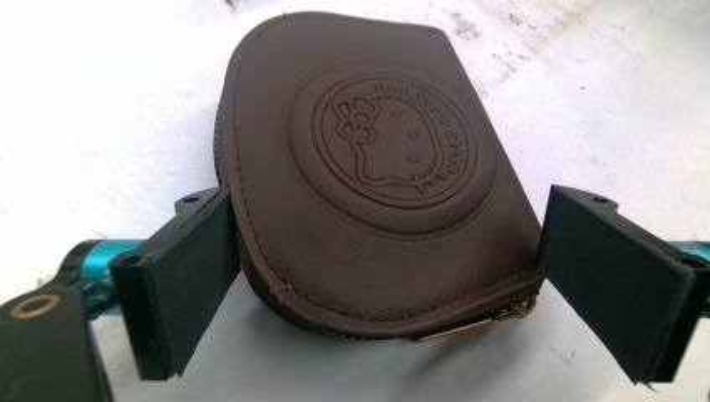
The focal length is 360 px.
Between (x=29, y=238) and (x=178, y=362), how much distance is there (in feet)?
0.267

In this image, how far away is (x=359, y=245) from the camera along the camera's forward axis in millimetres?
91

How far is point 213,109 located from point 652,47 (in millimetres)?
225

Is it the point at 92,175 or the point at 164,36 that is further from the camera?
the point at 164,36

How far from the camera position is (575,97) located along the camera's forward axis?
0.546ft

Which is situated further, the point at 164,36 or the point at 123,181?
the point at 164,36

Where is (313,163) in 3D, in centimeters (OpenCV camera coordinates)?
(-1.1, -1.1, 10.1)

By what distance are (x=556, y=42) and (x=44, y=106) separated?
0.759 feet

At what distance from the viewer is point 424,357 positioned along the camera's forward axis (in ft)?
0.342

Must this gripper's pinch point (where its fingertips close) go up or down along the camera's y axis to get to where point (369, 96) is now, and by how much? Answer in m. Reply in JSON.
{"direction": "up", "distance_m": 0.041}

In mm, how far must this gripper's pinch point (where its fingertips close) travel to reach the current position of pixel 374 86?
45

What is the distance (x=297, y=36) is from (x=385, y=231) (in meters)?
0.078

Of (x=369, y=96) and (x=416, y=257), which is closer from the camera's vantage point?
(x=416, y=257)

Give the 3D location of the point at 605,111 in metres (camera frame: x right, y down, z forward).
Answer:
(0.114, -0.041, 0.164)

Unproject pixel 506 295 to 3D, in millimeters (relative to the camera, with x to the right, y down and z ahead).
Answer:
(39, 24, 93)

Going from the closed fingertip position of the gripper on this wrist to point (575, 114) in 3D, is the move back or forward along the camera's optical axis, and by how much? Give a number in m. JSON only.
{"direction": "forward", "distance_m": 0.047}

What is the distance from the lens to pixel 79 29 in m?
0.157

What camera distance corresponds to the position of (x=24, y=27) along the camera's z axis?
0.154 metres

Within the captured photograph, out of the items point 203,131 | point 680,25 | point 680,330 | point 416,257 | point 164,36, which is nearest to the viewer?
point 680,330

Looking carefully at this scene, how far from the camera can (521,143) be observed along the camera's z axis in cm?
14.9

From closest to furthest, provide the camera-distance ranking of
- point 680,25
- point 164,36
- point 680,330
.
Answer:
1. point 680,330
2. point 164,36
3. point 680,25

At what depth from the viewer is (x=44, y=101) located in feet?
0.446

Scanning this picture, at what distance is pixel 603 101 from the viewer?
0.549ft

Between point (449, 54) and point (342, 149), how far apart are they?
0.198 feet

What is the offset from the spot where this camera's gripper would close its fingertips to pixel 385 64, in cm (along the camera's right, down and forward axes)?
(0.1, -5.4, 1.0)

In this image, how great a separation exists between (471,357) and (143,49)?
0.174 m

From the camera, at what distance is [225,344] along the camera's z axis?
0.331 feet
